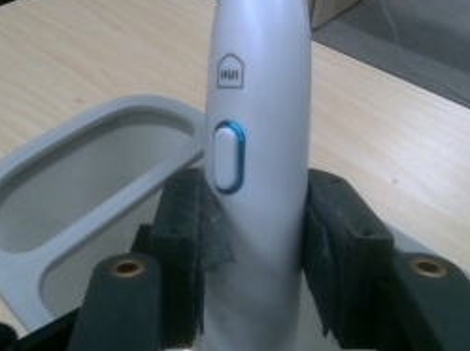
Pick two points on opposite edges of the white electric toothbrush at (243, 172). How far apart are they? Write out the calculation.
Physical size ≈ 2.3 cm
Endpoints: (204, 171), (305, 175)
Size in pixels = √((305 − 204)² + (175 − 171)²) = 101 px
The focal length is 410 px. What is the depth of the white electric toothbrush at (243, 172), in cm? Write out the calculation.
Distance from the camera = focal length × physical size / size in pixels = 410 × 2.3 / 101 = 9.3 cm
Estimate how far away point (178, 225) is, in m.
0.076
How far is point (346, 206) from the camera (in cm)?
8.3
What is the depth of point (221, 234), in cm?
8.9
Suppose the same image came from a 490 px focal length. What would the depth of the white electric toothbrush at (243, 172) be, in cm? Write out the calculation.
Distance from the camera = focal length × physical size / size in pixels = 490 × 2.3 / 101 = 11.2 cm
